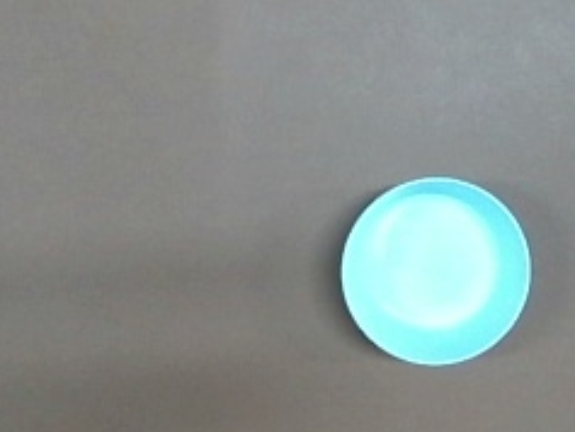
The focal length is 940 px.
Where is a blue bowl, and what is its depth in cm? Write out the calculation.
Position in the image: (435, 263)
Edges: (343, 271), (530, 271)
Span in the image = 530 − 343 = 187 px
Real span ≈ 12.2 cm
Distance from the camera = focal length × real span / span in the image = 940 × 12.2 / 187 = 61.3 cm
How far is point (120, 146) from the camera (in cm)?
63.3
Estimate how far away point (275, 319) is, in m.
0.645
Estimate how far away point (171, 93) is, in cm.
63.0
